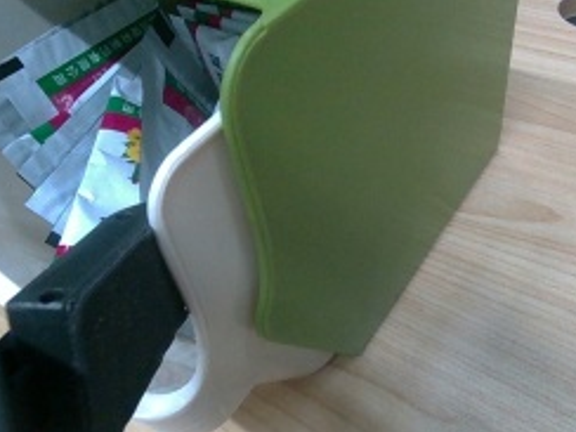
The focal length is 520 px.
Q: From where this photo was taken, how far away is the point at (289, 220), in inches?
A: 4.3 inches
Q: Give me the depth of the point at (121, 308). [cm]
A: 7.3 centimeters
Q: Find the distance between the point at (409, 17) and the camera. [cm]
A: 11.7 centimeters
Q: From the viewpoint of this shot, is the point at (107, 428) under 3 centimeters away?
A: no
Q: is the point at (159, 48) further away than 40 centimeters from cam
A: no
